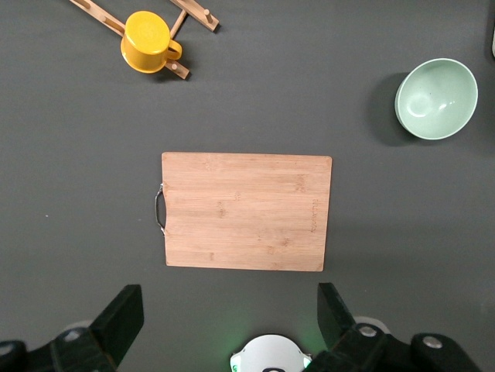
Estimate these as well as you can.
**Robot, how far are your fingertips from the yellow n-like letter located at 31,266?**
This image doesn't seem to have a yellow n-like letter in it.

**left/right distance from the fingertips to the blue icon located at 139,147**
I can't tell, because I don't see any blue icon.

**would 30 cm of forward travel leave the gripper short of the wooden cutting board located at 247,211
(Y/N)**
Y

